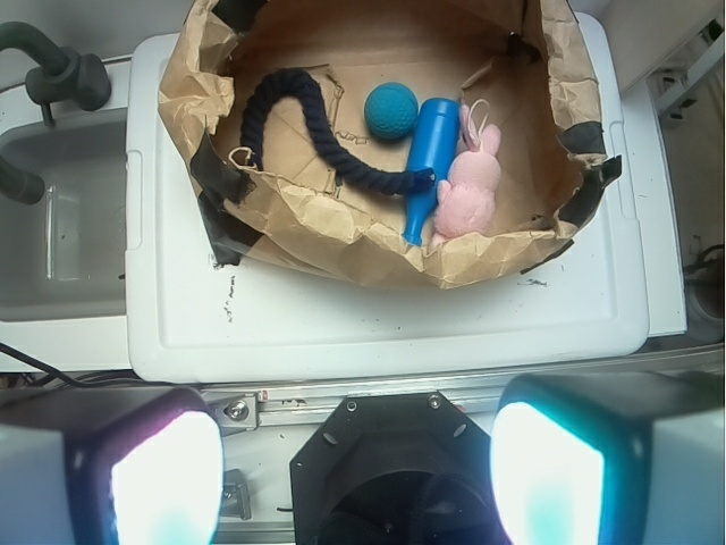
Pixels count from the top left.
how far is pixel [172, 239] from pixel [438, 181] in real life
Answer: It comes to 22.4 centimeters.
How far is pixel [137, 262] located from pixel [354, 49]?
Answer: Approximately 26.2 centimeters.
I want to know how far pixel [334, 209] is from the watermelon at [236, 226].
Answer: I don't see the watermelon anywhere in the frame.
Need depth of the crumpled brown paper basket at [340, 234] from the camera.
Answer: Maybe 19.7 centimeters.
